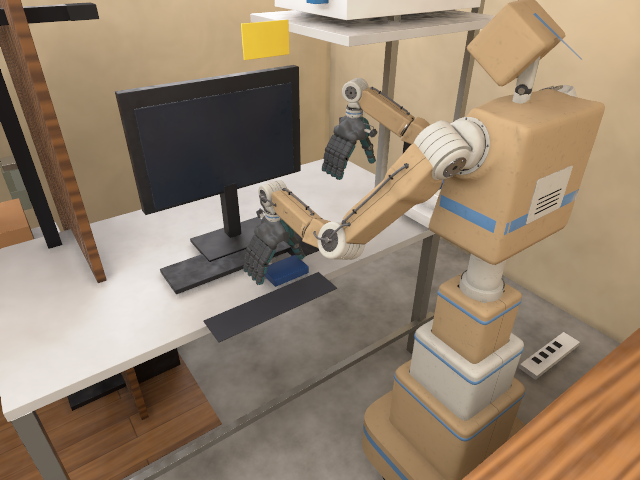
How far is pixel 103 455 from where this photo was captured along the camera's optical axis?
73.20 inches

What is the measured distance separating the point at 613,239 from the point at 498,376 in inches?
50.17

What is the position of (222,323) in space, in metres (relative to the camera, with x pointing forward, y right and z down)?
(1.388, -0.293, 0.251)

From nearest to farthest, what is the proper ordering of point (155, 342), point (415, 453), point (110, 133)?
point (155, 342)
point (415, 453)
point (110, 133)

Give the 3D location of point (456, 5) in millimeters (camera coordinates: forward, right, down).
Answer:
(1711, 506, -869)

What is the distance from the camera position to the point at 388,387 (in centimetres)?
215.9

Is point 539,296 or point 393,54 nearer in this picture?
point 393,54

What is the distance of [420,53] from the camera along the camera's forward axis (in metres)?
2.88

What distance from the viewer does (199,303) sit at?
1.50m

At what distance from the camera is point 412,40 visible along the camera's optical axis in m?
2.90

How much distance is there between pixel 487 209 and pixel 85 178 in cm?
266.9

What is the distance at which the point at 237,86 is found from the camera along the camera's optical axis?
1522 mm

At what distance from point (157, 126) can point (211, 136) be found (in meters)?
0.18

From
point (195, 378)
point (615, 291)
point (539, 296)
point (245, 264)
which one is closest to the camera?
point (245, 264)

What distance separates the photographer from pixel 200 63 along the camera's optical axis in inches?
119.77

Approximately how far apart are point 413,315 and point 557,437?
109.1cm

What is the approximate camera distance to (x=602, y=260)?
7.698 ft

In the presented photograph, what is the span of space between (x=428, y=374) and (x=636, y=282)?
1394 millimetres

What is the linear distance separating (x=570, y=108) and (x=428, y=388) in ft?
3.18

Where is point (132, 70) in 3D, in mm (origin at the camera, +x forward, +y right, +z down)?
(2820, -1145, -1035)

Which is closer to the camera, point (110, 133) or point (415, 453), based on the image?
point (415, 453)

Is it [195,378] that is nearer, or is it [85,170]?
[195,378]

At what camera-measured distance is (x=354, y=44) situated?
1413 millimetres
